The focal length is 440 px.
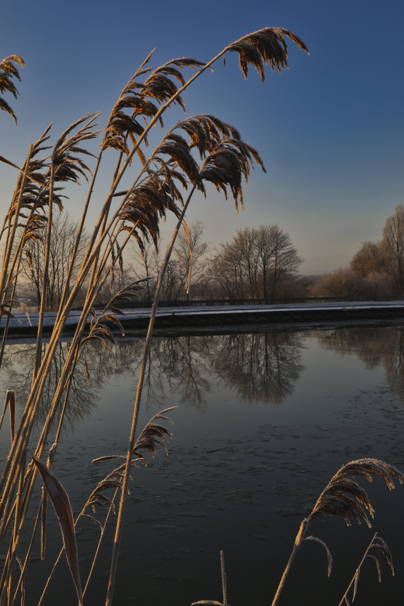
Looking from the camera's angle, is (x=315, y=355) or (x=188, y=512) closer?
(x=188, y=512)

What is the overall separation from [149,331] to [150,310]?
89.4ft

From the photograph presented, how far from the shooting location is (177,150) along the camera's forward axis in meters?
1.80

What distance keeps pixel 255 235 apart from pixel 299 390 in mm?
40743

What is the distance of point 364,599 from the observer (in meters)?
3.15

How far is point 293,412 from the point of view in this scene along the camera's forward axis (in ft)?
25.0

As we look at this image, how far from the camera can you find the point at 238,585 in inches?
131

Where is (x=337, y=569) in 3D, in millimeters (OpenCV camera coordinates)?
(1069, 2104, 3473)

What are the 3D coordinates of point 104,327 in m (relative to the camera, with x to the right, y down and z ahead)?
(-0.60, 0.15, 2.69)

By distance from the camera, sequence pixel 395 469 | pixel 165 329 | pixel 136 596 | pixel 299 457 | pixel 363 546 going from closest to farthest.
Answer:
pixel 395 469, pixel 136 596, pixel 363 546, pixel 299 457, pixel 165 329

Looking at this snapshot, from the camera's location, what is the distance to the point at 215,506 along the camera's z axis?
4.44m

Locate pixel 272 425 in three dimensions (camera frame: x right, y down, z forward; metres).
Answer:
(1.11, 1.92, 6.93)

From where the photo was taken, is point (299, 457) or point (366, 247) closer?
point (299, 457)

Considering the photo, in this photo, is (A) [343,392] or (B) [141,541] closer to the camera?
(B) [141,541]

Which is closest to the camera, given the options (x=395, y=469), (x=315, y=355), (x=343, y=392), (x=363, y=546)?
(x=395, y=469)

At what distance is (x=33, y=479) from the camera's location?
2.16m

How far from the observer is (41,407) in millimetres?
8109

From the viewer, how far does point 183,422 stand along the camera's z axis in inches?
284

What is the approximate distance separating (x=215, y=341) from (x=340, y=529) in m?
13.2

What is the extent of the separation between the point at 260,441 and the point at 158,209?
197 inches

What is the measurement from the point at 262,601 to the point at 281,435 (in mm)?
3367

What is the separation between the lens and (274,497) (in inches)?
181

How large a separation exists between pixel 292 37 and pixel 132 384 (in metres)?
8.78
